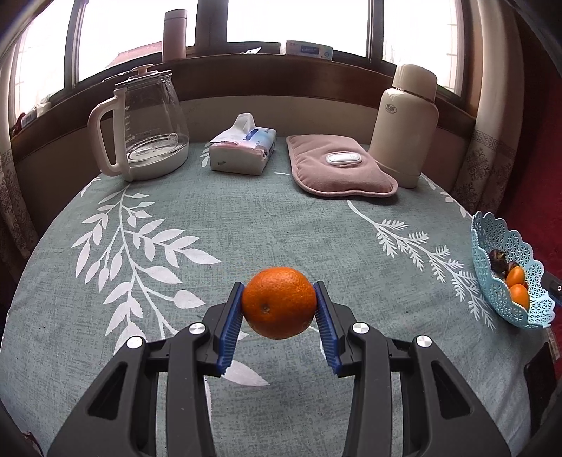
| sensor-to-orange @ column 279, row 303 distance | 9.7cm |
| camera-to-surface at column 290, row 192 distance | 29.7cm |
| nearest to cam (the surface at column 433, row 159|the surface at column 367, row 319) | the surface at column 367, row 319 |
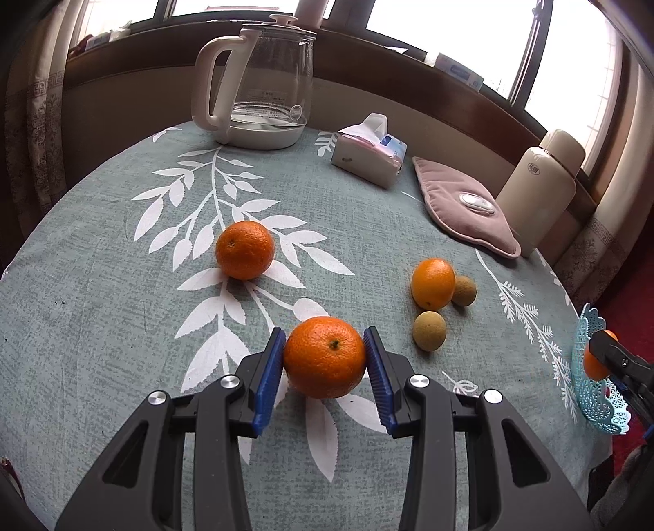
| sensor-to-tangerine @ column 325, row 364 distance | 9.8cm |
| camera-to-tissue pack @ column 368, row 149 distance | 30.3cm |
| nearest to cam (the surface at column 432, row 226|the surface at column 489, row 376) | the surface at column 489, row 376 |
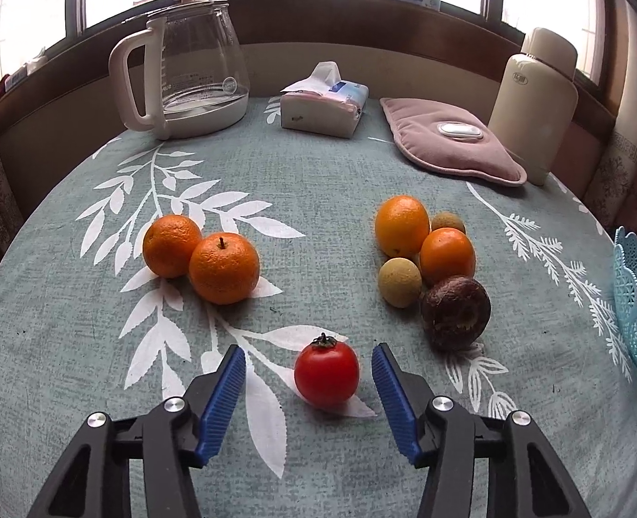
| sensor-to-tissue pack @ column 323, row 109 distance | 29.7cm |
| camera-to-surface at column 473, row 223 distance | 22.0cm |
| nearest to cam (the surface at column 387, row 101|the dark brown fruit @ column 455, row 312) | the dark brown fruit @ column 455, row 312 |
